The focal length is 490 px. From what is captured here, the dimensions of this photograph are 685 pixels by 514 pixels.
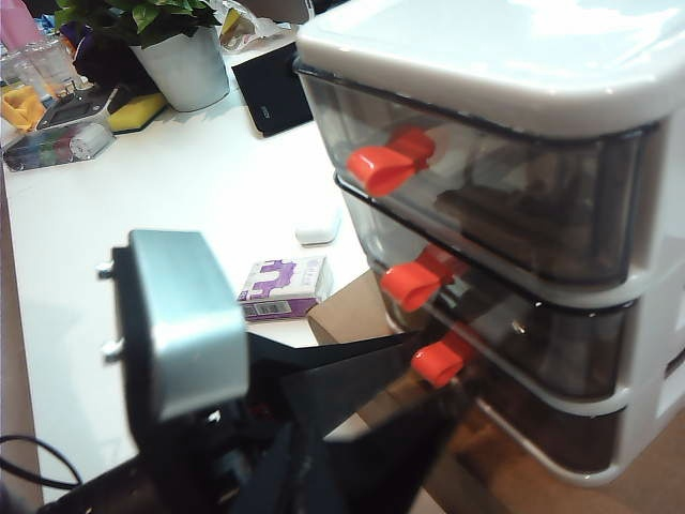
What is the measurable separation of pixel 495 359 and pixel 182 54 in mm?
842

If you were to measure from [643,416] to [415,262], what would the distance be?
0.308ft

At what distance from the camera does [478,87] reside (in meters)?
0.11

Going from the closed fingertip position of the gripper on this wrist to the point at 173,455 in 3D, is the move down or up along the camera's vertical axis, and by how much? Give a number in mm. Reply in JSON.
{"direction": "down", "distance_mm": 33}

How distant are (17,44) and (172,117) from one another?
3.321 feet

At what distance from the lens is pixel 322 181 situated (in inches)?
23.52

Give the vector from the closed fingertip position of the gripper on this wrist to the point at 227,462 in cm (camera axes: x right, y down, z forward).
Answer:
(-3.3, 3.3, 7.1)

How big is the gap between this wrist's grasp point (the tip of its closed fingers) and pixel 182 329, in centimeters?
4.1

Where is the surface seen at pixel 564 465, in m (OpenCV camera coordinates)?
(0.082, 0.080, 0.186)

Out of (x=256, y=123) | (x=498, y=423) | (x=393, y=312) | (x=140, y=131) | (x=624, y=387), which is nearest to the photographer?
(x=624, y=387)

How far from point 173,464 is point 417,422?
0.285 feet

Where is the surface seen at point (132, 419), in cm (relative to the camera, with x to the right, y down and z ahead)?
(-5.4, 4.1, 12.2)

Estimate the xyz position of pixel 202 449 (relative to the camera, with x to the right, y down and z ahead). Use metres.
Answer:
(-0.051, 0.068, 0.172)

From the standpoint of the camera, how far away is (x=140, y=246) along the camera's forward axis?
132mm

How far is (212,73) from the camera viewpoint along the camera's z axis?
2.960 feet

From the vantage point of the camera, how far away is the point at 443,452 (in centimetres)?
21.4

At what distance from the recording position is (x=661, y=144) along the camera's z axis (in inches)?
3.88

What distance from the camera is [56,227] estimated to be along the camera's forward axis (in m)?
0.70

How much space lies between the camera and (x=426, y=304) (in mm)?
200

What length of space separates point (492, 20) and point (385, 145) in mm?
45

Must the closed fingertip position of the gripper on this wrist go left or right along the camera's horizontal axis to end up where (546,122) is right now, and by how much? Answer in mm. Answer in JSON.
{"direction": "right", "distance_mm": 49}

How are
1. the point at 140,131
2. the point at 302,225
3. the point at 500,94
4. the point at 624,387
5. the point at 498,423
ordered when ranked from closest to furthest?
the point at 500,94 < the point at 624,387 < the point at 498,423 < the point at 302,225 < the point at 140,131

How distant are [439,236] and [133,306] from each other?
0.09 meters

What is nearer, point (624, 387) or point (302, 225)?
point (624, 387)

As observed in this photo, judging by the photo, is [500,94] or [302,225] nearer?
[500,94]

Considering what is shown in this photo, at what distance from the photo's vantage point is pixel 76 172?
0.84 metres

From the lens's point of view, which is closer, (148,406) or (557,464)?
(148,406)
